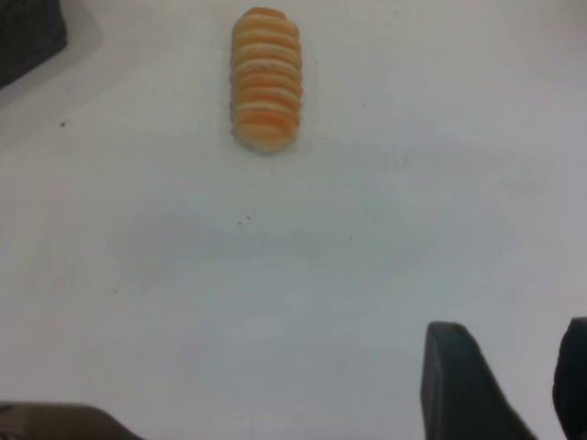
Question: What is the distance between the camera and the surface at x=423, y=16?
(a) 341mm (b) 569mm
Answer: (b)

Question: The surface at x=452, y=204 to the surface at x=552, y=82, how far?
(a) 169mm (b) 103mm
Answer: (a)

Question: Is the surface at x=329, y=41 or is the surface at x=452, y=204 the farther one from the camera?
(a) the surface at x=329, y=41 (b) the surface at x=452, y=204
Answer: (a)

Question: What is the distance between the camera and the surface at x=476, y=56?
(a) 546mm (b) 938mm
Answer: (a)

Question: Find the depth of the surface at x=586, y=135.
(a) 850mm (b) 179mm (c) 506mm (d) 300mm
Answer: (c)

Question: Measure the straight-line distance from the surface at x=329, y=41 to the surface at x=476, y=56.
(a) 85mm (b) 143mm
Answer: (b)

